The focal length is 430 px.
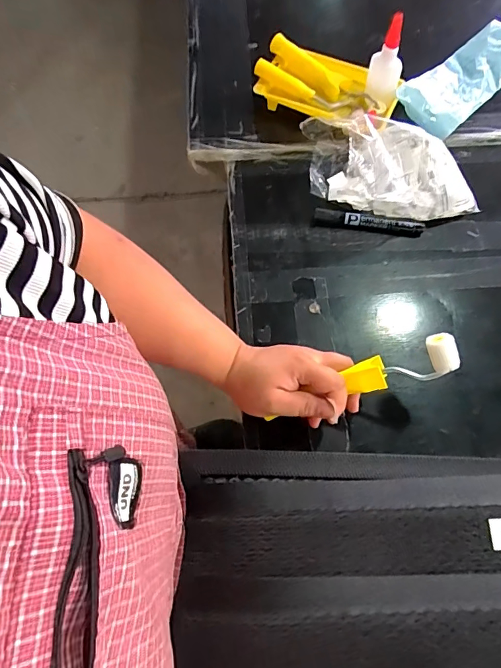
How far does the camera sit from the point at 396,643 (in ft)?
1.202

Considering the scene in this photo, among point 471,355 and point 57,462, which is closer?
point 57,462

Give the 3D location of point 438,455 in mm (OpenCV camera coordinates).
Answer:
(195, 124, 443)

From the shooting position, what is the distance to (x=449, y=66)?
63.1 centimetres

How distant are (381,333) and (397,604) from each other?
26.0 centimetres

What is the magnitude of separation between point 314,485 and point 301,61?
574 millimetres

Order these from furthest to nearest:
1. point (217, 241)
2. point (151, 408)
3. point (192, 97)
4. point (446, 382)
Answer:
point (217, 241) > point (192, 97) > point (446, 382) > point (151, 408)

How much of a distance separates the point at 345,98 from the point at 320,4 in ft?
1.042

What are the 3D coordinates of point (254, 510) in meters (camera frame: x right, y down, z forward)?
(0.005, 0.163, 0.418)

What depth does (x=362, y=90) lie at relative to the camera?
1.929 feet

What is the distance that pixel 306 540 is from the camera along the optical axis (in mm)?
405

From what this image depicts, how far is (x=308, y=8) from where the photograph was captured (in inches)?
29.41

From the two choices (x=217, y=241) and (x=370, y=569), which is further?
(x=217, y=241)

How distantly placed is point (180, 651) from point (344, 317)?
34.9cm

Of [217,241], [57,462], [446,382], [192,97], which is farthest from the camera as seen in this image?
[217,241]

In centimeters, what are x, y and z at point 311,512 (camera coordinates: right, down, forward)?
(5.8, 16.4, 41.2)

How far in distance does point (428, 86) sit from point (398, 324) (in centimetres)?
38.1

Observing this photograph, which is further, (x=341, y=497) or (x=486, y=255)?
(x=486, y=255)

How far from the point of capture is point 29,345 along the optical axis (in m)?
0.223

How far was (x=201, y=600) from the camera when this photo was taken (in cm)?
40.0

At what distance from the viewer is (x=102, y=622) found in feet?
0.721

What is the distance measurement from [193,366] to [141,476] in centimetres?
16.7

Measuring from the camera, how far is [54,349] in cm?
23.8
